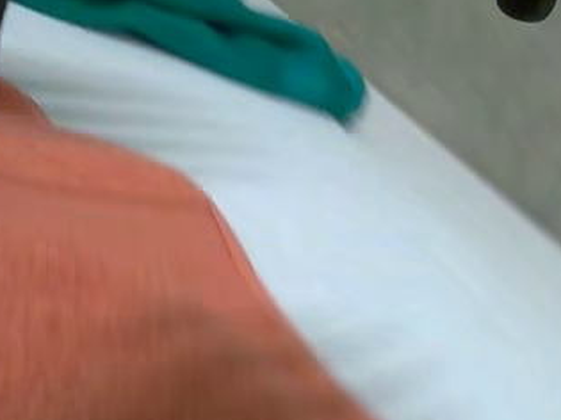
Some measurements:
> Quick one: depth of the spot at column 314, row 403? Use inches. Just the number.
10.8
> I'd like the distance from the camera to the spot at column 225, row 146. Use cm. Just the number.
43.2
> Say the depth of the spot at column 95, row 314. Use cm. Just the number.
25.0
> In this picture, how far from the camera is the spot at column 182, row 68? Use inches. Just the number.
19.9
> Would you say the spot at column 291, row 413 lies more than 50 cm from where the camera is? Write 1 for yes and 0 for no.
0
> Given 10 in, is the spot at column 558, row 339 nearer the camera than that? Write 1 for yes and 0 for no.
0
